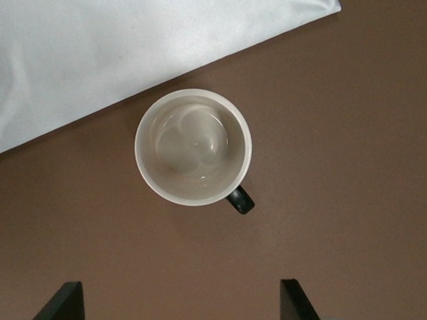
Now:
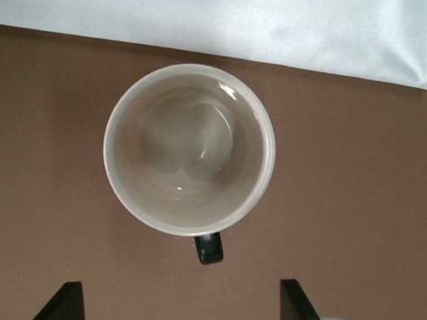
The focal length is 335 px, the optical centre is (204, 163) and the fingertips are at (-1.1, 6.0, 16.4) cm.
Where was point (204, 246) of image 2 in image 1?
[237, 202]
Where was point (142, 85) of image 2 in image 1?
[144, 125]
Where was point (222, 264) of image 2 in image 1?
[263, 211]
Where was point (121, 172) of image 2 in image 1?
[161, 185]
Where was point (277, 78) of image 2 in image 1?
[229, 67]
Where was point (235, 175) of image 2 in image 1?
[235, 148]
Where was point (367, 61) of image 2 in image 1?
[283, 18]
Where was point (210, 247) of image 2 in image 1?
[242, 201]
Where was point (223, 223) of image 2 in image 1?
[239, 179]
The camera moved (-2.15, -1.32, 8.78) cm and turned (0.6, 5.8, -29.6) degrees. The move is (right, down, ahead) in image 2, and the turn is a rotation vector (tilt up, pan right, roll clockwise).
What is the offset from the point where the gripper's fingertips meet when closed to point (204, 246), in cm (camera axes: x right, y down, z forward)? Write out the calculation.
In image 1: (237, 202)
Lens distortion: small
Corrected for the turn = (237, 202) rotated by (-0.6, -5.8, 29.6) degrees = (180, 208)
Parallax in y = 208 - 246 = -38 px
Pixels from centre = 208 - 163 = 45 px
Depth = (focal length * move down - pixels from centre * move ahead) / parallax = (335 * (-1.32) - 45 * 8.78) / (-38) = (-442.2 - 395.1) / (-38) = -837.3 / (-38) = 22.0 cm
Right of the camera = (x - centre x) * depth / focal length = (204 - 204) * 22.0 / 335 = 0.0 cm
Down from the camera = (y - centre y) * depth / focal length = (246 - 163) * 22.0 / 335 = 5.5 cm
From the fingertips = (right, down, depth) - fingertips = (0.0, 5.5, 22.0) - (-1.1, 6.0, 16.4) = (1.1, -0.5, 5.6) cm
Would the fingertips close on that exact spot? no
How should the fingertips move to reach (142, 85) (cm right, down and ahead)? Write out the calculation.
In image 1: (144, 125)
Lens distortion: small
Corrected for the turn = (144, 125) rotated by (-0.6, -5.8, 29.6) degrees = (136, 94)
Parallax in y = 94 - 85 = 9 px, too small to triangulate
Depth ~ 18.2 cm
Right of the camera = (x - centre x) * depth / focal length = (142 - 204) * 18.2 / 335 = -3.4 cm
Down from the camera = (y - centre y) * depth / focal length = (85 - 163) * 18.2 / 335 = -4.2 cm
From the fingertips = (right, down, depth) - fingertips = (-3.4, -4.2, 18.2) - (-1.1, 6.0, 16.4) = (-2.3, -10.2, 1.8) cm
Would the fingertips close on that exact spot? no
